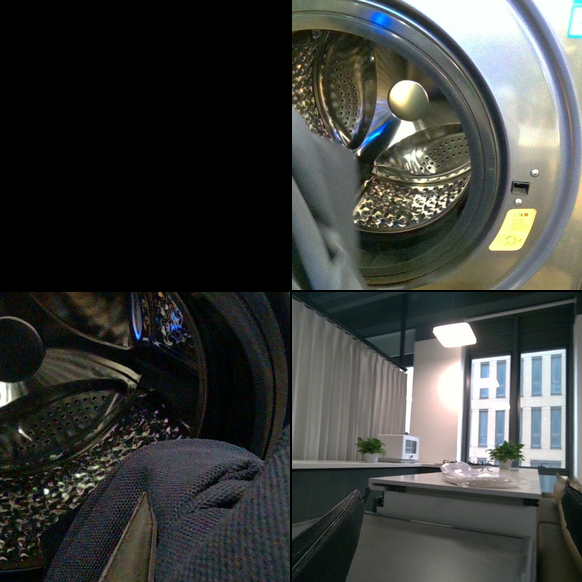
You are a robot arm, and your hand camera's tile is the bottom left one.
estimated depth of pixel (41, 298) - 57.9cm
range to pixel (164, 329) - 63.1cm
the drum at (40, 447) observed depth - 66.6cm
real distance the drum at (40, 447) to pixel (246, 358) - 49.8cm
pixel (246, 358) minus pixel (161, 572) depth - 19.6cm
